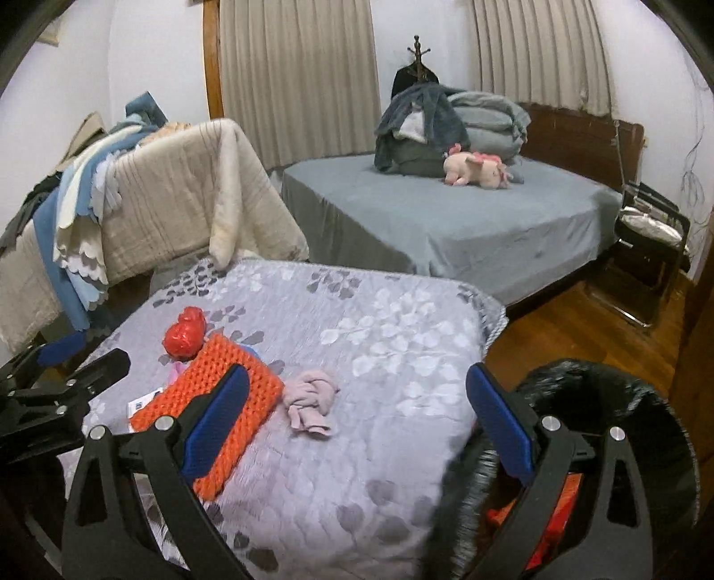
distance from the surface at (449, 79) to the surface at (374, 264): 2.880 m
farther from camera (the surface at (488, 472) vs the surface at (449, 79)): the surface at (449, 79)
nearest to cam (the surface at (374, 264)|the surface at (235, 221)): the surface at (235, 221)
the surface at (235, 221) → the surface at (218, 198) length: 0.064 m
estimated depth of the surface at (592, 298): 1.027 m
